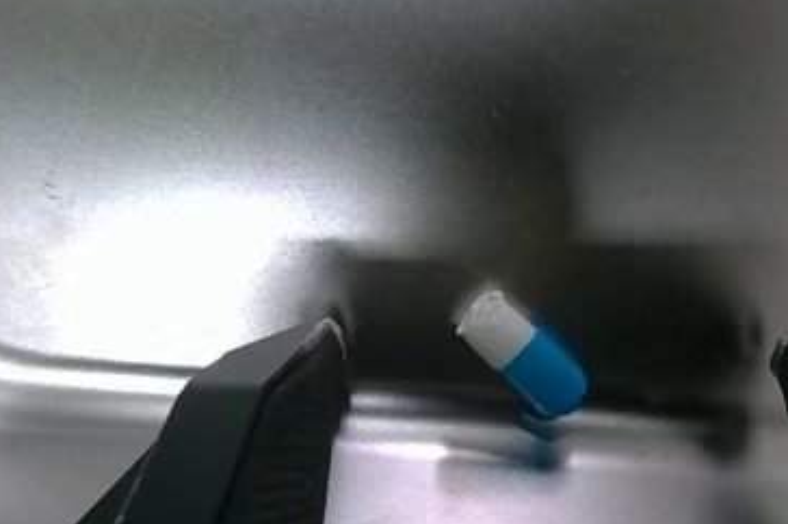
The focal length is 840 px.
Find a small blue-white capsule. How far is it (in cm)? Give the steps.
Pixel: (518, 349)
Edges: (472, 305), (577, 406)
Size in pixels = √((577 − 472)² + (406 − 305)²) = 146 px
Actual size ≈ 1.8 cm
Depth = focal length × actual size ÷ size in pixels = 840 × 1.8 ÷ 146 = 10.4 cm
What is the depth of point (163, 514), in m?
0.064
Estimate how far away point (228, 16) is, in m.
0.098
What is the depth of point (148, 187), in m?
0.102
